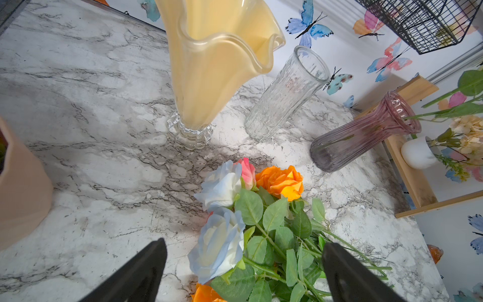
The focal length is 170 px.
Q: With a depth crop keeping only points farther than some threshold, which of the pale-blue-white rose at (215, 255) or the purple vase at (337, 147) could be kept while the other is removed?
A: the purple vase
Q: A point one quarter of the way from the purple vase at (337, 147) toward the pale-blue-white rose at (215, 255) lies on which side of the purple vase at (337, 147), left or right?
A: left
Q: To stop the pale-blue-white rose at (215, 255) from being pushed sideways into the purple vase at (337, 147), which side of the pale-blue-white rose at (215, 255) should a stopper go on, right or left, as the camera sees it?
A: right
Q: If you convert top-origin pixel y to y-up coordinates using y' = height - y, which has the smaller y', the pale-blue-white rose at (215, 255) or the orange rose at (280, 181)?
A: the pale-blue-white rose
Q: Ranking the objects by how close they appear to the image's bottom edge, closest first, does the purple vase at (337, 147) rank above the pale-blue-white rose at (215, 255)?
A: no
